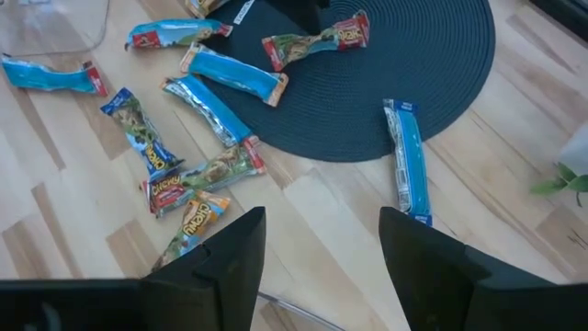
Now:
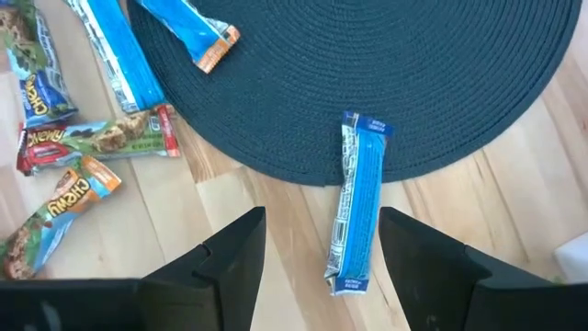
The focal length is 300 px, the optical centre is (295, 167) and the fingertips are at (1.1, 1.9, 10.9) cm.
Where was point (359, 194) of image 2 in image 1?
[409, 148]
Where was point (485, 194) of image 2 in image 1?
[487, 137]
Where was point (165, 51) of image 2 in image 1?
[239, 103]
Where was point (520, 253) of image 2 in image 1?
[532, 170]
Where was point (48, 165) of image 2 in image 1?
[170, 205]
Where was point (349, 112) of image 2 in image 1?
[386, 99]
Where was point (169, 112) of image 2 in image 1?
[252, 142]
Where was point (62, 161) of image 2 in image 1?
[180, 199]
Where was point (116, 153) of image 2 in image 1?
[221, 179]
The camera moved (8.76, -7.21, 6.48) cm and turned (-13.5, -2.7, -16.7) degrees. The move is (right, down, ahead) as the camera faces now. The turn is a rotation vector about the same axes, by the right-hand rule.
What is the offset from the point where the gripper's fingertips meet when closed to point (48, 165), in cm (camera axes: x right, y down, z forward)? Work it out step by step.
In image 1: (170, 205)
Lens distortion: small
With the camera's turn undone = (170, 205) rotated by (13.5, 2.7, 16.7) degrees = (189, 100)
Parallax in x = 189 - 48 = 141 px
Pixels from centre = 189 - 295 = -106 px
Depth = (focal length * move right - pixels from centre * move ahead) / parallax = (300 * 8.76 - (-106) * 6.48) / 141 = (2628 - (-686.88)) / 141 = 3314.88 / 141 = 23.5 cm
Right of the camera ≈ -19.6 cm
Down from the camera ≈ -0.2 cm
Offset = (right, down, depth) - fingertips = (-19.6, -0.2, 23.5) - (1.1, 1.9, 10.9) = (-20.7, -2.1, 12.6) cm
Between the fingers? no
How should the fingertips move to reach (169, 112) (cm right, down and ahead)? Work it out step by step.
In image 1: (252, 142)
Lens distortion: small
With the camera's turn undone = (252, 142) rotated by (13.5, 2.7, 16.7) degrees = (284, 59)
Parallax in x = 284 - 169 = 115 px
Pixels from centre = 284 - 295 = -11 px
Depth = (focal length * move right - pixels from centre * move ahead) / parallax = (300 * 8.76 - (-11) * 6.48) / 115 = (2628 - (-71.28)) / 115 = 2699.28 / 115 = 23.5 cm
Right of the camera = (x - centre x) * depth / focal length = (169 - 295) * 23.5 / 300 = -9.9 cm
Down from the camera = (y - centre y) * depth / focal length = (112 - 167) * 23.5 / 300 = -4.3 cm
Offset = (right, down, depth) - fingertips = (-9.9, -4.3, 23.5) - (1.1, 1.9, 10.9) = (-11.0, -6.2, 12.6) cm
Between the fingers? no
